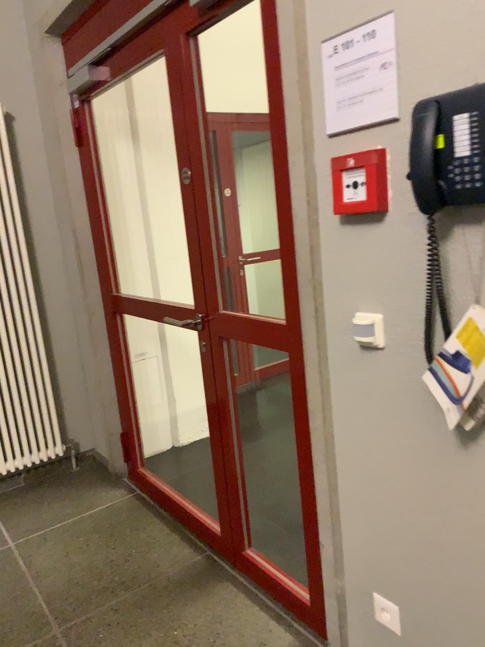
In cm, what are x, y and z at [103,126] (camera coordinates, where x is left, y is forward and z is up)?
(76, 297, 105)

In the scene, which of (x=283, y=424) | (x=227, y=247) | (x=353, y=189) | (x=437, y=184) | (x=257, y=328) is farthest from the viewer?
(x=283, y=424)

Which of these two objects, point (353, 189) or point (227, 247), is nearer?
point (353, 189)

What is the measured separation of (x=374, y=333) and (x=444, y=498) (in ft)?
1.33

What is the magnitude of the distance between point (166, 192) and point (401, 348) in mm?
2289

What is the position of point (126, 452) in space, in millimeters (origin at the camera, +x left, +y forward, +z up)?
(637, 2959, -752)

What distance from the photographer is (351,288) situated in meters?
1.34

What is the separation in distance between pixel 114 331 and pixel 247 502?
44.6 inches

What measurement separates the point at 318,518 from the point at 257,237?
320 centimetres

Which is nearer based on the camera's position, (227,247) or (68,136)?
(227,247)

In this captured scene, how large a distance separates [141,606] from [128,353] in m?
1.47

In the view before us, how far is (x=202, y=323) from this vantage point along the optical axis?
2035 millimetres

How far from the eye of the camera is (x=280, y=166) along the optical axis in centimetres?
150

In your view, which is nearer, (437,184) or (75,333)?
(437,184)

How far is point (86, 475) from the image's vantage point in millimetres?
3158

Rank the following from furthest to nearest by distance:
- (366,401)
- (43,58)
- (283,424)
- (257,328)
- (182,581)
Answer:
(283,424), (43,58), (182,581), (257,328), (366,401)

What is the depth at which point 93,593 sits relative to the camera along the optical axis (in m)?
2.13

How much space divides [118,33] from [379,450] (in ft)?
6.03

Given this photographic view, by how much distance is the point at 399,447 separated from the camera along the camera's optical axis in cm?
130

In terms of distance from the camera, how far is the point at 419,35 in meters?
1.06

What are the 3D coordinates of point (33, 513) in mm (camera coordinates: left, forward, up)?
(1095, 2809, -1032)

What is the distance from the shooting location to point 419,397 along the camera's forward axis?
1.22m

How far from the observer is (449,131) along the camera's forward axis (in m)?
0.96
